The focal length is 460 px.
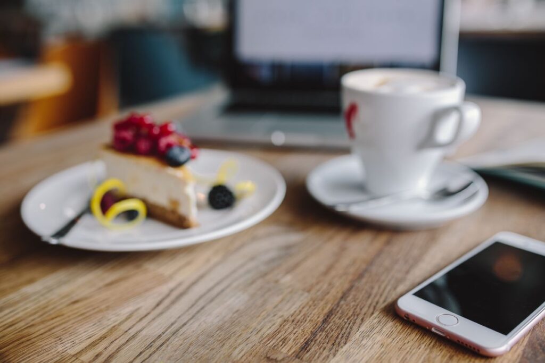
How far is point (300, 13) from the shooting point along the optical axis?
3.28 ft

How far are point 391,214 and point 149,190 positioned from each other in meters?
0.29

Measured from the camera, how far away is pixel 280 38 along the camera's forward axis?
102cm

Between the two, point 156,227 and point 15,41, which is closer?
point 156,227

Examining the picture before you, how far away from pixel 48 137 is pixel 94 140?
9 centimetres

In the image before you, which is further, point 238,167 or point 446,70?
point 446,70

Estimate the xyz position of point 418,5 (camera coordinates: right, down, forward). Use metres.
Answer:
(0.29, -0.36, 0.94)

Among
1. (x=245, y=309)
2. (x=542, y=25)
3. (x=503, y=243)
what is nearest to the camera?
(x=245, y=309)

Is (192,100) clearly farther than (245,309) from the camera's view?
Yes

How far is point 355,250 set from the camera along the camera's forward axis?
481mm

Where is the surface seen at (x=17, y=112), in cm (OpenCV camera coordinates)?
(-119, -32, 217)

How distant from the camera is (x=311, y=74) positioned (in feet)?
3.40

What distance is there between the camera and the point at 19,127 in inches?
77.5

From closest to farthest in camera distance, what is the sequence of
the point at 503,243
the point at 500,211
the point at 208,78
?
the point at 503,243 < the point at 500,211 < the point at 208,78

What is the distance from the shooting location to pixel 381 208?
0.55 meters

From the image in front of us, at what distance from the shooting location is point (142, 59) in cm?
241

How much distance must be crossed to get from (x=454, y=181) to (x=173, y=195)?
1.17 feet

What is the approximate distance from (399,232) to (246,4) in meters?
0.71

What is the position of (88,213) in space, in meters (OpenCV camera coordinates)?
(-0.21, 0.04, 0.53)

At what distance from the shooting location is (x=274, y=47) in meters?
1.03

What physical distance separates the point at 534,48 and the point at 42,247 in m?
2.64

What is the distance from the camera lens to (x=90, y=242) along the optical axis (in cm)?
43

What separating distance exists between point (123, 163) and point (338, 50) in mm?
584
